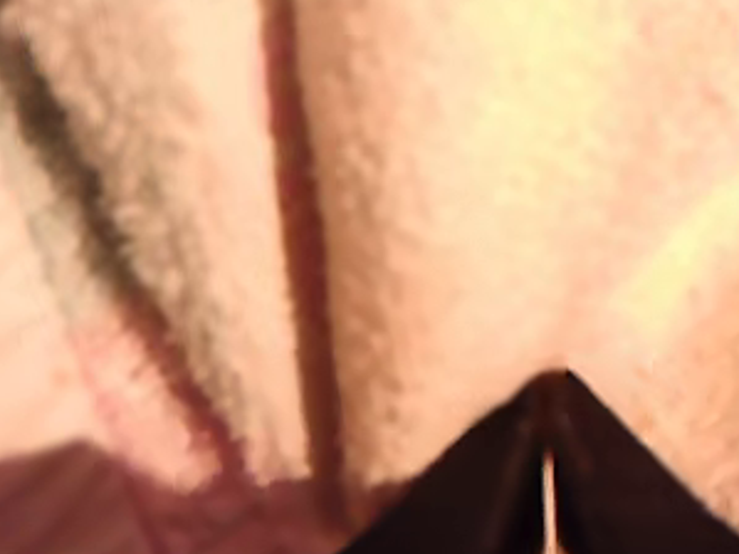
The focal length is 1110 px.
Checking: how far is the surface at 717,394 from the surface at 537,322? (in centimeters) Tell me briefly. -> roughly 3.3 centimetres
From where this photo was taken, how far away is the surface at 152,129? (in centimeters) Tell me briefly. -> Estimated at 10.2 centimetres.
Along the viewing direction, how far away is the surface at 287,448? (in centimeters) Tell me briefly. -> 11.6 centimetres, roughly.
Range to the surface at 433,461? (in centimeters) Answer in a sentence. -> The surface at 433,461 sits about 11.1 centimetres away.
Distance from camera: which is greater, the surface at 332,349 or the surface at 717,394? Answer in a sentence. -> The surface at 717,394 is further.
Straight-line distance, the surface at 152,129 to the surface at 332,349? (in centimeters) Answer in a sentence. -> It comes to 2.9 centimetres.
how far between the surface at 433,461 and the surface at 280,434
(in centimeters) Tell me briefly. -> Just about 1.6 centimetres.
Find the distance between the surface at 537,322 and the camera. (in centimeters) Tell me briefly. -> Roughly 12.4 centimetres.
